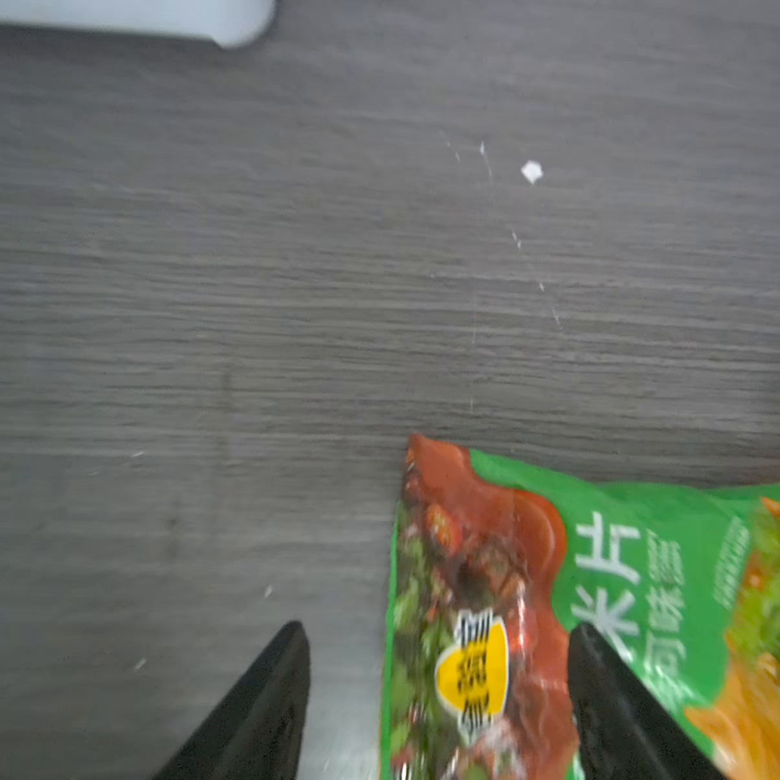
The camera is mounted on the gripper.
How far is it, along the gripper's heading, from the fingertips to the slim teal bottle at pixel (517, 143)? Slim teal bottle not visible.
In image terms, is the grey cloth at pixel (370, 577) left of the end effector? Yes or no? Not in this picture.
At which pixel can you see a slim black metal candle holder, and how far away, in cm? Not visible.
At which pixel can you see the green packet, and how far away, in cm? (621, 561), 11.6 cm
